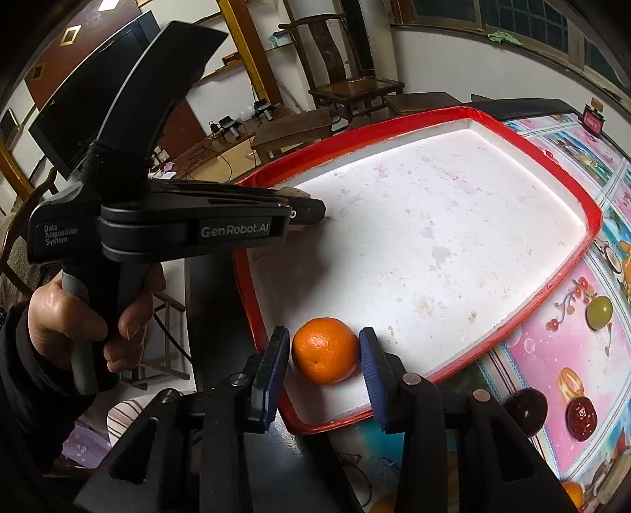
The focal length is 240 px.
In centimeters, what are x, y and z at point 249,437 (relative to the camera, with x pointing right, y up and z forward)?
(-4.4, -10.0, 11.6)

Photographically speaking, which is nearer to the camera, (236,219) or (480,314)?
(236,219)

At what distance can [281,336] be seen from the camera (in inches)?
4.41

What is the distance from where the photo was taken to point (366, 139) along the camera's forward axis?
21.3 centimetres

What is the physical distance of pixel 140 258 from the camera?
6.4 centimetres

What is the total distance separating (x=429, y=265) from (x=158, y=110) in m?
0.168

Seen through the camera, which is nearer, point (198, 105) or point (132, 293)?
point (132, 293)

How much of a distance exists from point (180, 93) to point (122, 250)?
0.210ft

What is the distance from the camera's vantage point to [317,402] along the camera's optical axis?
120mm

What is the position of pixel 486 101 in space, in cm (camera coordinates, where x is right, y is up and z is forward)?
(28.9, 29.9, 27.1)

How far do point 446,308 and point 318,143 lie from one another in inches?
6.91

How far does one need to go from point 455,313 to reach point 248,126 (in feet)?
5.777

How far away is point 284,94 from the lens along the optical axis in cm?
152.0

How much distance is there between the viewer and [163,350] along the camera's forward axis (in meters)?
0.998

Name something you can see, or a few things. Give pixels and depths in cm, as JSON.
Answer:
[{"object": "orange", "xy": [324, 351], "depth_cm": 10.8}]

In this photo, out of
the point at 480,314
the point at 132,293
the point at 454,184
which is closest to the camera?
the point at 132,293

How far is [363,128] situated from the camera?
8.05 inches

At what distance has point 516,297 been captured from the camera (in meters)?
0.121
